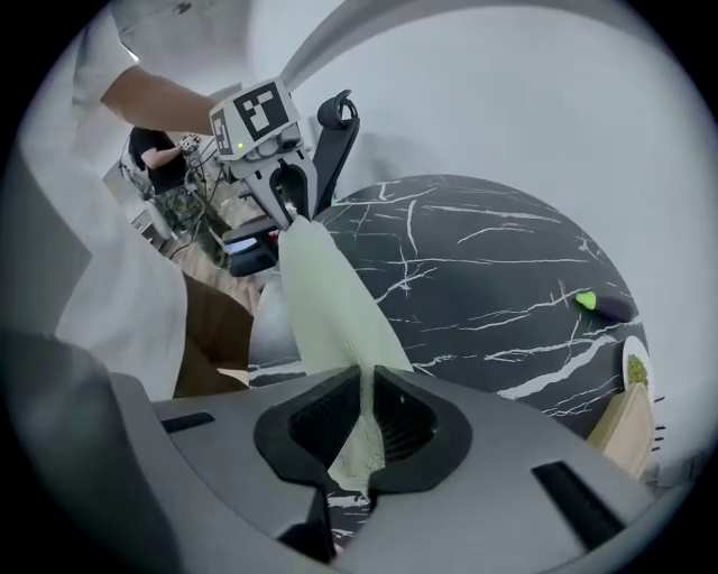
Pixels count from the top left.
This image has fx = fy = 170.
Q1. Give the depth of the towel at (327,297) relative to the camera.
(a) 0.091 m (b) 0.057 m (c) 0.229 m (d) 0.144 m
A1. d

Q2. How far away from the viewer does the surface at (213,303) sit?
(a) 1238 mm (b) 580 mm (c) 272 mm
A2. c

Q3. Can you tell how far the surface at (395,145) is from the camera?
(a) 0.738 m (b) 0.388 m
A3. a

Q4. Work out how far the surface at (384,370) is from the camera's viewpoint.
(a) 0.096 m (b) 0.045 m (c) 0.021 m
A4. a

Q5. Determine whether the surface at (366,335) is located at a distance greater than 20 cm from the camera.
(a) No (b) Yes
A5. a

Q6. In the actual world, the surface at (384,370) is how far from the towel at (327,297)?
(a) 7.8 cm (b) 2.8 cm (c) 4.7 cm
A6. a

